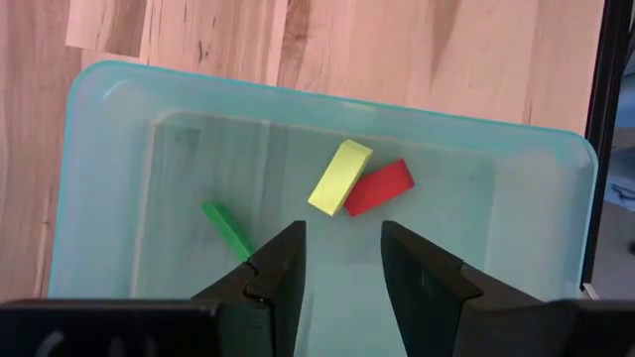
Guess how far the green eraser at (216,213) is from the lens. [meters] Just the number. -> 0.196
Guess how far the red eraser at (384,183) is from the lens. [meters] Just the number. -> 0.216
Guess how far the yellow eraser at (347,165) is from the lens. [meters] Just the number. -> 0.206
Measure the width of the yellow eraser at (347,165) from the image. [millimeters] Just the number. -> 21
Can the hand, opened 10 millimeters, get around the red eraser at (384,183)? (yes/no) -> No.
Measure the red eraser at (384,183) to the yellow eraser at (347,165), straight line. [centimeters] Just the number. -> 3.0
